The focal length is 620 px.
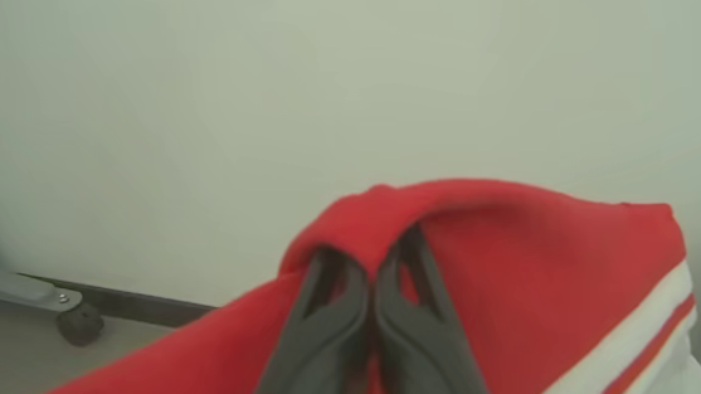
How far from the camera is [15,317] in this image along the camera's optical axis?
95.9cm

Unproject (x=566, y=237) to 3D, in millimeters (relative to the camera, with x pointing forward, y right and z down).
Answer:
(129, 47, 9)

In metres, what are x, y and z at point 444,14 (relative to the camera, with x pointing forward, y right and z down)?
(0.576, 0.091, -0.174)

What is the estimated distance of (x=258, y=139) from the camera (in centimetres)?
71.4

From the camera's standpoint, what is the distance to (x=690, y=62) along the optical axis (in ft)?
1.682

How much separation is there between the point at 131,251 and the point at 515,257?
2.684 feet

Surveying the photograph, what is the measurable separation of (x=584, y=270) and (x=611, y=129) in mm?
484

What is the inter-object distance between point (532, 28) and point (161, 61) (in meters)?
0.415

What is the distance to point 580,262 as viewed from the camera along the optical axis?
0.130 m

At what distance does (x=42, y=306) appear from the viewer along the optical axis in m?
0.882

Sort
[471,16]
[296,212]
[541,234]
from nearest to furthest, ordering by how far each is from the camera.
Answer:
[541,234] → [471,16] → [296,212]

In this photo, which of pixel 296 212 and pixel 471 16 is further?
pixel 296 212

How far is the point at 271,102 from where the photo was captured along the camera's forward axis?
687mm

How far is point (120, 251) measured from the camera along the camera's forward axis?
87.5 centimetres

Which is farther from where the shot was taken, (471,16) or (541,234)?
(471,16)

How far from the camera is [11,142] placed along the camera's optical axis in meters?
0.852

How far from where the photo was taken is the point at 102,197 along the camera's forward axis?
839 millimetres

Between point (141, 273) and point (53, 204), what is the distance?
15.4cm

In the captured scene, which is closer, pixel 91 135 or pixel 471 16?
pixel 471 16

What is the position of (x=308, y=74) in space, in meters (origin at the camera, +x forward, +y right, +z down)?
(0.655, -0.043, -0.130)

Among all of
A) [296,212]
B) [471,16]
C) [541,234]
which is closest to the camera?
[541,234]

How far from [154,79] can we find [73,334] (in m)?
0.393

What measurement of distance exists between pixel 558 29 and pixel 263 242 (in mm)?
435
